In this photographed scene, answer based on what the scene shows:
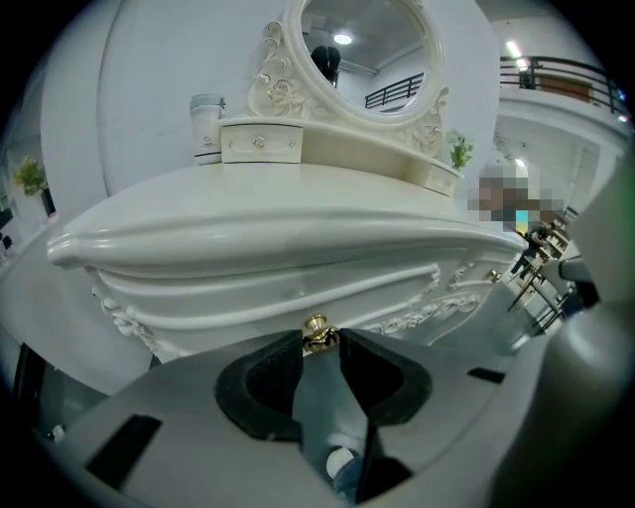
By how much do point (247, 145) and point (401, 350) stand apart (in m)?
0.377

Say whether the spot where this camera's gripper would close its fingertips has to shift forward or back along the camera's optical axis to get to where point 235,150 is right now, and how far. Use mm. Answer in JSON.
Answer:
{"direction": "forward", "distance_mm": 137}

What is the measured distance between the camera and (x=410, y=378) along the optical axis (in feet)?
0.132

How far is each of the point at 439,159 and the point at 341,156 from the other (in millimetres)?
429

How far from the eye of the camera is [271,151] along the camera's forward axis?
0.266 m

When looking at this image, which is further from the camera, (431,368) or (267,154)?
(267,154)

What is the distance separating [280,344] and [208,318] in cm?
6.4

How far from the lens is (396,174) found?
0.437 metres

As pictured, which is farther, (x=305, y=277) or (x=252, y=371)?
(x=305, y=277)

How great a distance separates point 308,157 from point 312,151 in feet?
0.064

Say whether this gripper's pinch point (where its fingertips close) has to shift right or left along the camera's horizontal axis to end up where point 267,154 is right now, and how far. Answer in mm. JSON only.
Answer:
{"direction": "left", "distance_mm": 118}

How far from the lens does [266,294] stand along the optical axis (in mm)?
94

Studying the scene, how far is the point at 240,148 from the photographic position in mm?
246

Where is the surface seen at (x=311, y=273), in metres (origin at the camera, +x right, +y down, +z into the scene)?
(-0.006, 0.012, 0.097)

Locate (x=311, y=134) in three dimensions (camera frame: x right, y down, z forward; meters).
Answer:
(-0.020, -0.273, 0.283)

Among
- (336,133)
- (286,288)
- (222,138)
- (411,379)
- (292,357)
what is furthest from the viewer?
(336,133)

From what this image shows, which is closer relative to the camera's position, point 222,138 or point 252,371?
point 252,371

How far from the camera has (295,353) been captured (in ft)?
0.253

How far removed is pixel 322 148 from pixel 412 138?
0.334 metres

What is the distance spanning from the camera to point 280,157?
0.279 meters

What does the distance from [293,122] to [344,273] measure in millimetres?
320

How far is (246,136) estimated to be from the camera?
23.4 centimetres

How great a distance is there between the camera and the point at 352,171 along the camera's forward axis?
1.089 ft

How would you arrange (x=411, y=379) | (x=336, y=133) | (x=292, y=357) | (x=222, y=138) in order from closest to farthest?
1. (x=411, y=379)
2. (x=292, y=357)
3. (x=222, y=138)
4. (x=336, y=133)

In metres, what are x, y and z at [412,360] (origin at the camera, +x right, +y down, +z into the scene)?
(0.040, 0.046, 0.050)

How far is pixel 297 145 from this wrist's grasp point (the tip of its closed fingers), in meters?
0.338

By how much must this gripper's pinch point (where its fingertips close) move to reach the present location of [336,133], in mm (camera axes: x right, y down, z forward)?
(29, -323, 166)
